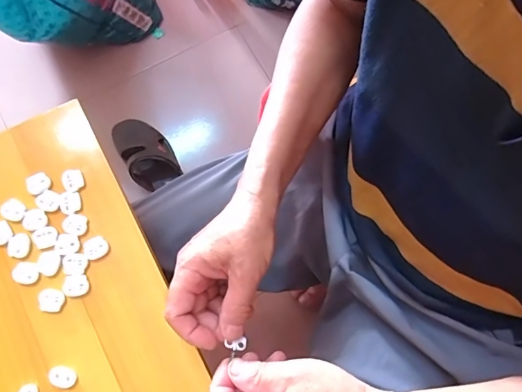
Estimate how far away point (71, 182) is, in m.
0.404
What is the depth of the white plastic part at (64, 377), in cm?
36.6
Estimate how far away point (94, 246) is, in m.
0.391
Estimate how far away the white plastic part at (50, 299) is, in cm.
37.9
